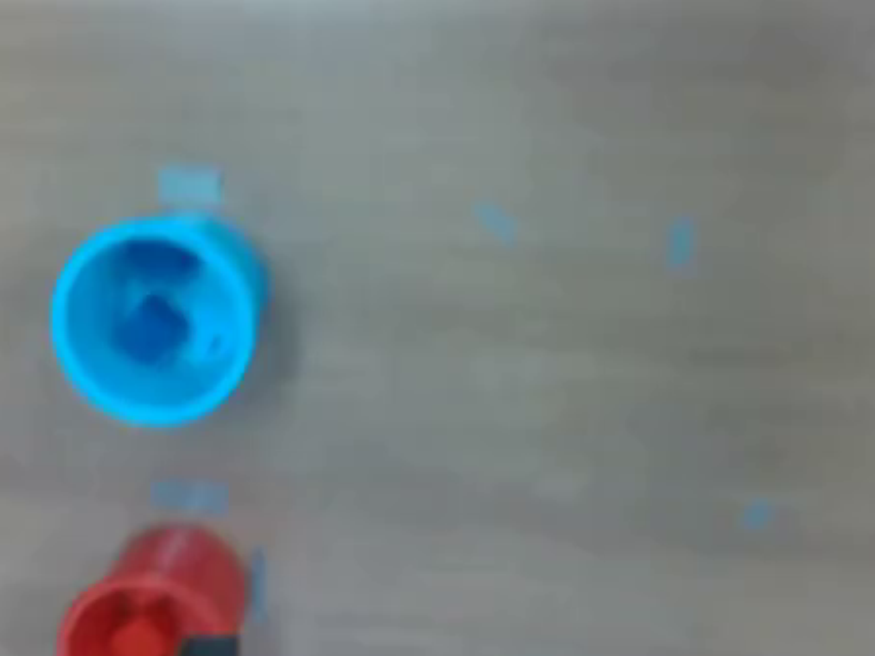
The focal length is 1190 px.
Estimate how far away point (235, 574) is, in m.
0.67
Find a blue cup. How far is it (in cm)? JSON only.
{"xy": [157, 301], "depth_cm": 63.2}
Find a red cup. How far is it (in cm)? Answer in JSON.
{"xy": [174, 588], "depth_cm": 61.0}
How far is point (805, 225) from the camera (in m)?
0.59
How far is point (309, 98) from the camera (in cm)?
60.6
